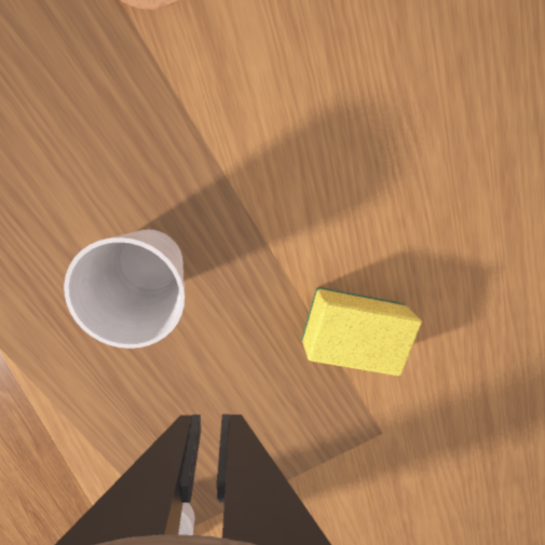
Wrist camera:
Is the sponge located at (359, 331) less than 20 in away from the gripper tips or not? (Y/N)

Y

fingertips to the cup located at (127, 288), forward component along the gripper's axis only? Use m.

0.239 m

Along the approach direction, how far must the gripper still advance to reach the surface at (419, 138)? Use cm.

26.1 cm

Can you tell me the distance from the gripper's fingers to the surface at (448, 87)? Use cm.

33.7 cm

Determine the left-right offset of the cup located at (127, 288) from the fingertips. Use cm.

9.5 cm left

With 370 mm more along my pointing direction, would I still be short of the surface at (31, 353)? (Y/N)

N

